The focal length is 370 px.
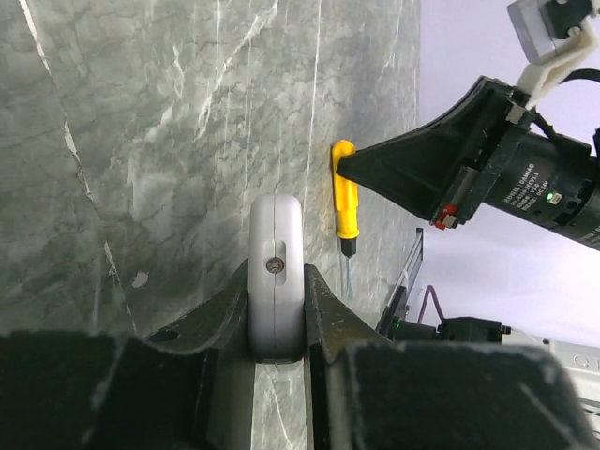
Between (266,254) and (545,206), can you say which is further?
(545,206)

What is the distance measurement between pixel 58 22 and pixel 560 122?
0.679 metres

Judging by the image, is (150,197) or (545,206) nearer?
(150,197)

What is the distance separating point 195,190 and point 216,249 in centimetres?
3.3

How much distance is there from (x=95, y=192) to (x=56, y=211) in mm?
14

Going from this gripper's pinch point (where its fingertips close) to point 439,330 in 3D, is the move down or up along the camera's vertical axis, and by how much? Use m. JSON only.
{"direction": "down", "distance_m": 0.127}

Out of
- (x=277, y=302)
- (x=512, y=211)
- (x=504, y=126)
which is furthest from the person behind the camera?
(x=512, y=211)

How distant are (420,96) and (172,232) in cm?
60.0

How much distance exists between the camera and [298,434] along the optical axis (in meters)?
0.292

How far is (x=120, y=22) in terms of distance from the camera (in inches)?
4.89

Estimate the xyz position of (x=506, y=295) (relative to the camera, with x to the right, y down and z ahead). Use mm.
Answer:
(415, 136, 726)

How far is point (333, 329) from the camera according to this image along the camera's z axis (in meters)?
0.082

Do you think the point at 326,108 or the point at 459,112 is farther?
the point at 326,108

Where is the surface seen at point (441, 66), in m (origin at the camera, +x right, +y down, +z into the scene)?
(0.239, -0.271, 0.612)

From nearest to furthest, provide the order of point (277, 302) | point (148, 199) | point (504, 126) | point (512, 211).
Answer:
point (277, 302) < point (148, 199) < point (504, 126) < point (512, 211)

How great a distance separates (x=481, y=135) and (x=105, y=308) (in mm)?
232

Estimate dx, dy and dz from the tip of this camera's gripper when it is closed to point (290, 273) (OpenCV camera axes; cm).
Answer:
(0.3, -0.3, -3.1)

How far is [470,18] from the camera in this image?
1.866 feet

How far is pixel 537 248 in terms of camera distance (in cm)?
66.4

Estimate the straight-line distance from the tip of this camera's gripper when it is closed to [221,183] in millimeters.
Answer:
59

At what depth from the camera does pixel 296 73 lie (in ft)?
0.774

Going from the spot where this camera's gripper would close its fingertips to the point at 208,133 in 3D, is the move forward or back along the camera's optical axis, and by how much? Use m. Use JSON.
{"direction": "forward", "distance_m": 0.019}

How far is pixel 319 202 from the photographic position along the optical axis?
0.285 metres

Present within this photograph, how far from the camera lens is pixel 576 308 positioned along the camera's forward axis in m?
0.677

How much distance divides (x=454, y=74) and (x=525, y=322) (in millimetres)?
502

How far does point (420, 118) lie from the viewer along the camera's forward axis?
0.656 meters

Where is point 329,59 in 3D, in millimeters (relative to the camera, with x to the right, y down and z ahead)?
(23, -128, 278)
